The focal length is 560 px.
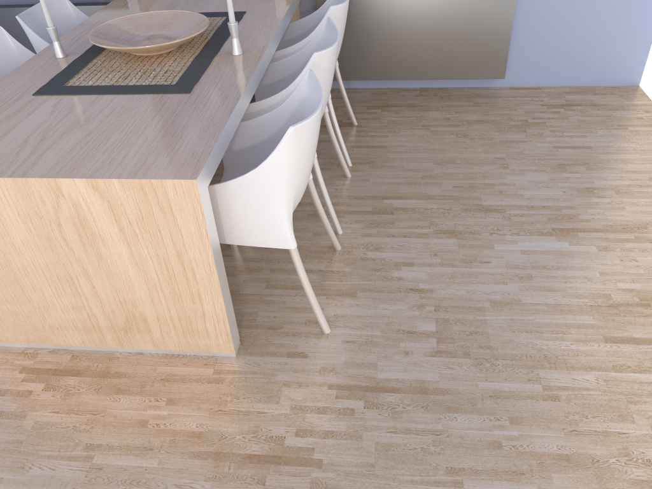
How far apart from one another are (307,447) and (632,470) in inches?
35.9

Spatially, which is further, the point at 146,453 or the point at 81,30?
the point at 81,30

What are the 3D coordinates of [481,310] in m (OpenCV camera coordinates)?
(0.57, 0.24, 2.08)

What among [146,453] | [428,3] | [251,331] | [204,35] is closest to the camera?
[146,453]

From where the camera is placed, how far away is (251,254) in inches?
95.0

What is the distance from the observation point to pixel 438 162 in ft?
9.64

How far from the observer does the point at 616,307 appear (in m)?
2.06

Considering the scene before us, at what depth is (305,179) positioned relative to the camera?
71.8 inches

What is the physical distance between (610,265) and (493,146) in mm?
1040

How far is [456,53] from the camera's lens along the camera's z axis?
3.47 metres

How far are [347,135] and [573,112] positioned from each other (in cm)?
134

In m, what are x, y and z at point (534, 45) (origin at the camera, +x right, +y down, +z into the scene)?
(1.28, -1.22, 3.47)

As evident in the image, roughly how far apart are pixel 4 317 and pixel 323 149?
1778mm

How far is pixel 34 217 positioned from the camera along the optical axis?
1662 mm

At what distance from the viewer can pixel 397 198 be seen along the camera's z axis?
8.84ft

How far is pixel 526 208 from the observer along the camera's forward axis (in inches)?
101

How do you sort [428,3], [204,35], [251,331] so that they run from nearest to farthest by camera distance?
[251,331]
[204,35]
[428,3]

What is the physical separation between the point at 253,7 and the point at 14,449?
219cm

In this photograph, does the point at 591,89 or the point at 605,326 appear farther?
the point at 591,89

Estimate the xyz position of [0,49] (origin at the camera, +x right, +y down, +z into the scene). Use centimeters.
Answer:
(-147, -88, 254)

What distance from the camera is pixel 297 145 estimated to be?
1.65 m

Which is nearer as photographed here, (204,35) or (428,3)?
(204,35)

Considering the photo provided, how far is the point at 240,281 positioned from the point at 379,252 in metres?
0.59
